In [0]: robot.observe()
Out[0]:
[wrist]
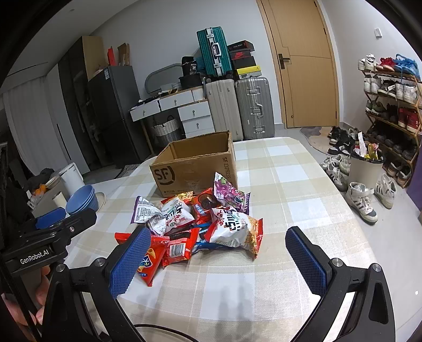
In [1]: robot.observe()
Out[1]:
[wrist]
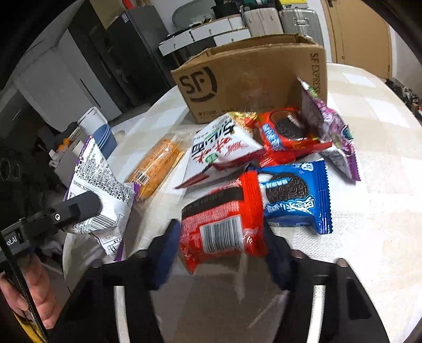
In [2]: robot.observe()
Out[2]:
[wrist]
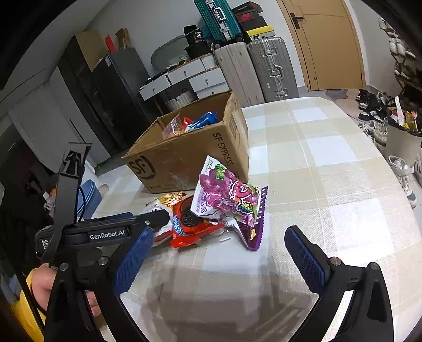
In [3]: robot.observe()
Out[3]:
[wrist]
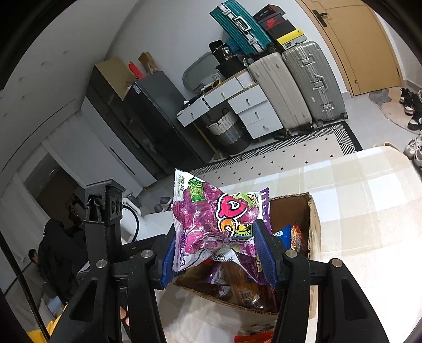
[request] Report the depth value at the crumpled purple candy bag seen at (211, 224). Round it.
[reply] roughly 11 centimeters
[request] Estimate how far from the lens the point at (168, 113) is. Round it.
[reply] roughly 194 centimeters
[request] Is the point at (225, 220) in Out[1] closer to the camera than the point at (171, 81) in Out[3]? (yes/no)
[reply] yes
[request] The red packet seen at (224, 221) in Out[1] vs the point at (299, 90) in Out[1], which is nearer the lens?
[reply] the red packet seen at (224, 221) in Out[1]
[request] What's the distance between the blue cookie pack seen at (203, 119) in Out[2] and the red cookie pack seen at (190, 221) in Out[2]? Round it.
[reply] roughly 18 centimeters
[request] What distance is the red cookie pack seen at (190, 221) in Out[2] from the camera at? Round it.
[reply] roughly 19 centimeters
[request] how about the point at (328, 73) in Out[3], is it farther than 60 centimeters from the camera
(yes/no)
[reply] yes
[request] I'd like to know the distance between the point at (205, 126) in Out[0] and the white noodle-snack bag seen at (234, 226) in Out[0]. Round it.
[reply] roughly 183 centimeters
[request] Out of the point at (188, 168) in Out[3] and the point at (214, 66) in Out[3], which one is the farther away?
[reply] the point at (188, 168) in Out[3]
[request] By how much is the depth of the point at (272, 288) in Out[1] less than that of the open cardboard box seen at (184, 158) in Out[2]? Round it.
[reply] 13 centimeters
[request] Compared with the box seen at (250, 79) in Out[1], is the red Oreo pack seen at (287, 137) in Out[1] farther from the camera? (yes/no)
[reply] no
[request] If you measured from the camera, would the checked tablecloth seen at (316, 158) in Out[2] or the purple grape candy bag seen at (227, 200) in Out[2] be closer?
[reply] the purple grape candy bag
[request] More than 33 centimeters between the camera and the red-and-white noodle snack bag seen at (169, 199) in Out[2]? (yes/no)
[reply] no
